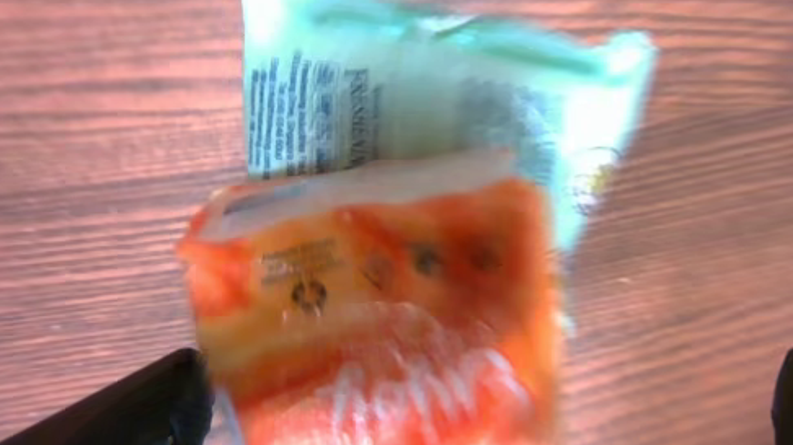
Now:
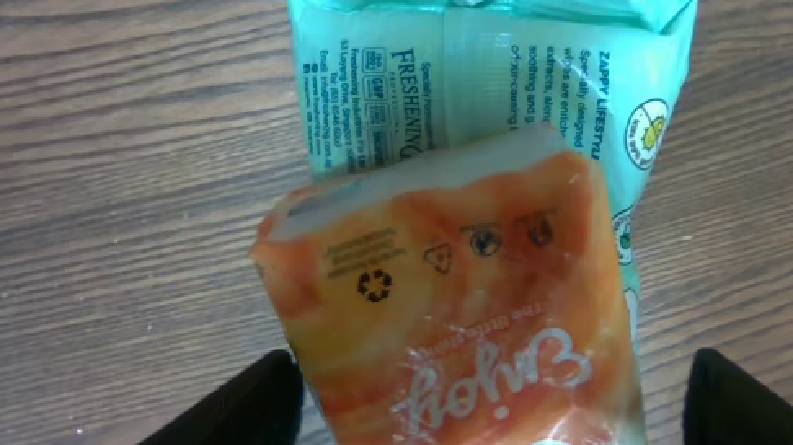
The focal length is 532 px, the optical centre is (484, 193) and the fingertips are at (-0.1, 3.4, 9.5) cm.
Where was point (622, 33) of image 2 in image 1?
[577, 79]
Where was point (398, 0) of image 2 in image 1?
[358, 18]
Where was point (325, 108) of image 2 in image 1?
[269, 118]
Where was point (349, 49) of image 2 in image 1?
[302, 60]
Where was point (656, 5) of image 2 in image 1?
[613, 55]
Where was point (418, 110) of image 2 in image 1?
[365, 131]
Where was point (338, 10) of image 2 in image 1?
[294, 20]
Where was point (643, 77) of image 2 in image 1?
[593, 123]
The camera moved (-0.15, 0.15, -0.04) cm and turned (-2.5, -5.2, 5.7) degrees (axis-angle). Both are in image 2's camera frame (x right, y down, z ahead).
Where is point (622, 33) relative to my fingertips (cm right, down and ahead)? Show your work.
In image 1: (577, 79)
Lens distortion: small
Corrected for the turn = (577, 79) rotated by (2.5, 5.2, -5.7) degrees = (615, 41)
Disparity in y = 41 - 33 = 8 px, too small to triangulate
Estimated depth ≈ 9.1 cm
Right of the camera = (x - centre x) × depth / focal length = (622 - 484) × 9.1 / 532 = 2.4 cm
Down from the camera = (y - centre y) × depth / focal length = (33 - 193) × 9.1 / 532 = -2.7 cm
Offset = (right, down, depth) - fingertips = (2.4, -2.7, 9.1) - (-0.1, 3.4, 9.5) = (2.5, -6.1, -0.4) cm
Between the fingers? no
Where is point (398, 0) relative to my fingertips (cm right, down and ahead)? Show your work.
In image 1: (358, 18)
Lens distortion: small
Corrected for the turn = (358, 18) rotated by (2.5, 5.2, -5.7) degrees = (389, 6)
Disparity in x = 389 - 398 = -9 px, too small to triangulate
Estimated depth ≈ 9.5 cm
Right of the camera = (x - centre x) × depth / focal length = (398 - 484) × 9.5 / 532 = -1.5 cm
Down from the camera = (y - centre y) × depth / focal length = (0 - 193) × 9.5 / 532 = -3.4 cm
Offset = (right, down, depth) - fingertips = (-1.5, -3.4, 9.5) - (-0.1, 3.4, 9.5) = (-1.4, -6.8, 0.0) cm
Between the fingers? no
